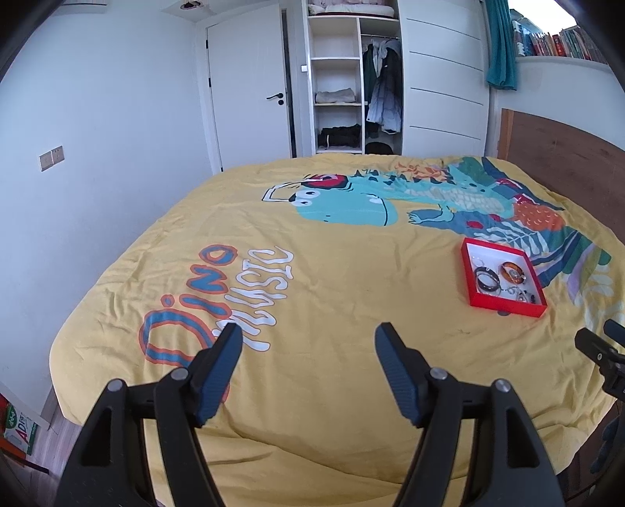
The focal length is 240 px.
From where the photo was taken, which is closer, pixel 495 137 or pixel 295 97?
pixel 495 137

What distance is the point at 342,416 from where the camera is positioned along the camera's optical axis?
26.4 centimetres

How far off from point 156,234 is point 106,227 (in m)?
0.802

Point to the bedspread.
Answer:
(313,281)

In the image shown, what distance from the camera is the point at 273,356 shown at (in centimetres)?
34.2

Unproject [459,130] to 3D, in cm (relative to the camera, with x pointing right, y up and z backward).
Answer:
(112.6, 99.9, -134.1)

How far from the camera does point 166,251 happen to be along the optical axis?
61.6 centimetres

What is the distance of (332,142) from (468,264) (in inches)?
61.80

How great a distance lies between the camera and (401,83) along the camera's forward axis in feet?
4.104

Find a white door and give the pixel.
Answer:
(250, 98)

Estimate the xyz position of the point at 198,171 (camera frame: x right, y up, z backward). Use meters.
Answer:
(-1.094, 0.904, -2.072)

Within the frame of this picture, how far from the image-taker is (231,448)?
21.8 centimetres

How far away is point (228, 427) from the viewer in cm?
25.2

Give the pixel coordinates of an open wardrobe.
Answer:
(352, 78)

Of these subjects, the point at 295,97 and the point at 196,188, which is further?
the point at 295,97

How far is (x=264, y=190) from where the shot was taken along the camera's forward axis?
0.931 metres

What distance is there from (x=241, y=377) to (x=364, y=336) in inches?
8.00

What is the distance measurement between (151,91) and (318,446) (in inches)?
86.62

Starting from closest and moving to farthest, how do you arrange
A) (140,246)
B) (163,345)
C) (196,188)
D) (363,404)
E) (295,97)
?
(363,404) < (163,345) < (140,246) < (196,188) < (295,97)

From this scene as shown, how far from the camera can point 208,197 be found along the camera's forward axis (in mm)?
950
